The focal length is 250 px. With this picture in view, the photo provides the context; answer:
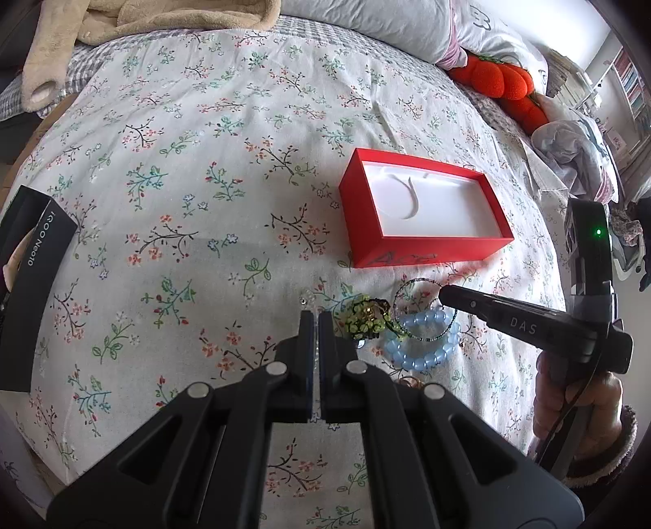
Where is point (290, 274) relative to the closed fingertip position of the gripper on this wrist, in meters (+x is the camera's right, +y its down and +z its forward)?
(-0.019, -0.020, 0.070)

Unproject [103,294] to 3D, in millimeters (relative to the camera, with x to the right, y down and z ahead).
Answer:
(-167, 30, 144)

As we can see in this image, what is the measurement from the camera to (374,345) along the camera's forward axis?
196 mm

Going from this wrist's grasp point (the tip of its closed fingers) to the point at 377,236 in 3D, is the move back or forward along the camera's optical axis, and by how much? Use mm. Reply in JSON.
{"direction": "forward", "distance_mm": 45}

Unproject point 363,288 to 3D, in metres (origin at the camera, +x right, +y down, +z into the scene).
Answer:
(0.041, 0.028, 0.210)

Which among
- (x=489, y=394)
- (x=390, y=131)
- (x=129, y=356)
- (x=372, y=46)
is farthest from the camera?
(x=372, y=46)

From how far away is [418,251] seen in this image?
20.1cm

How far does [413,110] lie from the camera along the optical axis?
378mm

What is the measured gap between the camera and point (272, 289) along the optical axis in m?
0.192

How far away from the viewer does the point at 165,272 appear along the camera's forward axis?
0.551 ft

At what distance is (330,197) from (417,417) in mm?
213

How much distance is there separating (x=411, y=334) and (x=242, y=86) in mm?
392

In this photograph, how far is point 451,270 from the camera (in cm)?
24.1

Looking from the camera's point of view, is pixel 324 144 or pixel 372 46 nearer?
pixel 324 144

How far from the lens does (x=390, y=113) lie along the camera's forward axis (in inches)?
13.88

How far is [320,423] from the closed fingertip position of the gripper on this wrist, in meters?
0.091

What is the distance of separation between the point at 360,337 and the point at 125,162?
0.928ft

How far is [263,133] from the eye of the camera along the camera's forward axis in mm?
252

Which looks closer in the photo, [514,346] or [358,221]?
[358,221]

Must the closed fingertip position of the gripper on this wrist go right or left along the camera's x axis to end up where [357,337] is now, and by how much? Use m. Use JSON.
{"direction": "right", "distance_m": 0.034}

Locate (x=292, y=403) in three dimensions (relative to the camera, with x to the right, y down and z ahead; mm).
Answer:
(-7, 45, 67)

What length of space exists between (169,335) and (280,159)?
197mm

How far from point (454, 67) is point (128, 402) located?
1023 mm

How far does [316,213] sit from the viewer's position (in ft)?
0.754

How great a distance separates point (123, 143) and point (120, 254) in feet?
0.453

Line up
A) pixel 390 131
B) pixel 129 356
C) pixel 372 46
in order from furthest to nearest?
pixel 372 46
pixel 390 131
pixel 129 356
